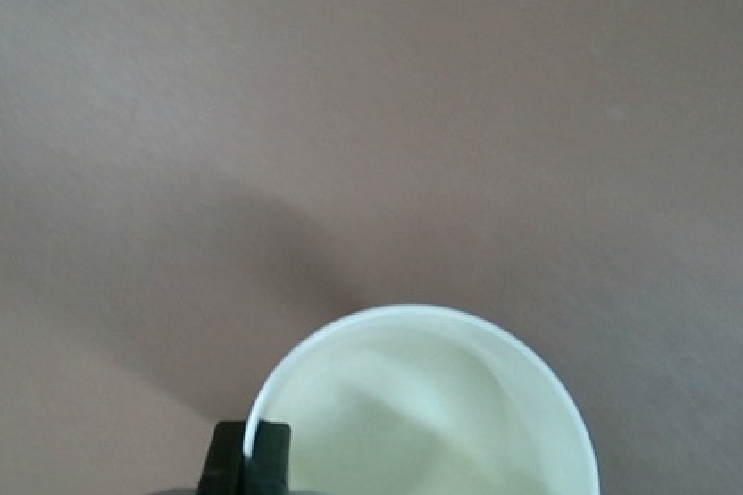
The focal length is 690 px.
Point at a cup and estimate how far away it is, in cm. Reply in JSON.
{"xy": [424, 413], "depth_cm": 20.5}
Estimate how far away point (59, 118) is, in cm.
24.3
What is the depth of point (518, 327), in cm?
24.0
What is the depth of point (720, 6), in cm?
23.2
